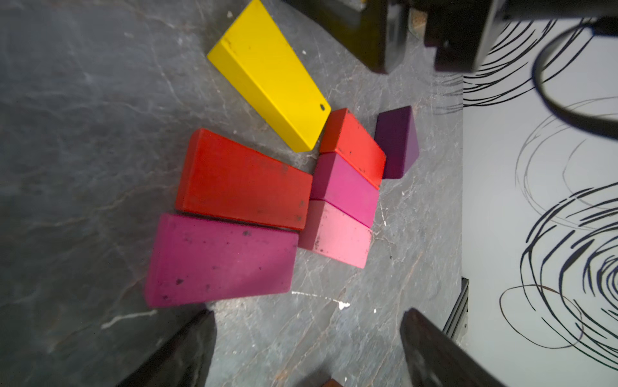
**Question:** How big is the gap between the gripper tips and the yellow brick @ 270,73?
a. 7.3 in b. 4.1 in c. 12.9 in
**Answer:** b

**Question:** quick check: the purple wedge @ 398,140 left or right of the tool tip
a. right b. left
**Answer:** a

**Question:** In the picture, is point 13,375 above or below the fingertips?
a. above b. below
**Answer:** b

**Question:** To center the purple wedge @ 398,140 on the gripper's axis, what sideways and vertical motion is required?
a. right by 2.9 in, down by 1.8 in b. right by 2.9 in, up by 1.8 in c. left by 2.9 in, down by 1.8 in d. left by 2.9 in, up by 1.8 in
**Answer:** b

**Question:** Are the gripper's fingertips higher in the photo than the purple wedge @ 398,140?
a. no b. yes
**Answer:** a

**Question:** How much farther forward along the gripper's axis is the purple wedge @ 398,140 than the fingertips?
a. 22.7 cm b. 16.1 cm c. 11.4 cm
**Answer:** c

